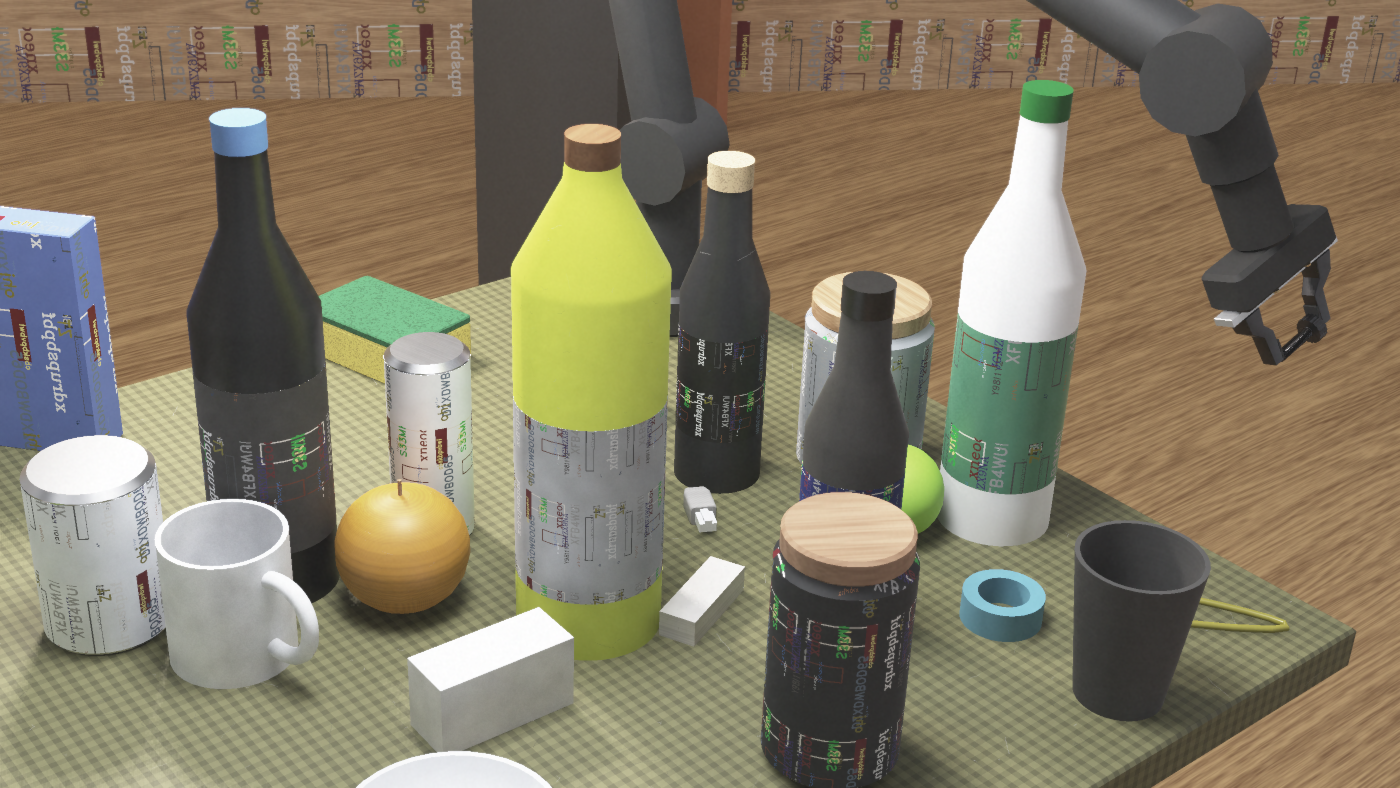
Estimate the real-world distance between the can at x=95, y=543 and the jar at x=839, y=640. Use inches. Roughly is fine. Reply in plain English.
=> Approximately 17 inches.
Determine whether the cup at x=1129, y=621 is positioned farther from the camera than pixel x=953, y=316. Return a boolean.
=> False
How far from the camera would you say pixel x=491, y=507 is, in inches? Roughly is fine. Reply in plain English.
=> Estimated at 48 inches.
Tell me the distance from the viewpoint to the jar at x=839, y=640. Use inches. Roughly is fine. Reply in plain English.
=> 36 inches or so.
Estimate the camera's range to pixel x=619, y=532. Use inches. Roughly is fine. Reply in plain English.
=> That's 41 inches.
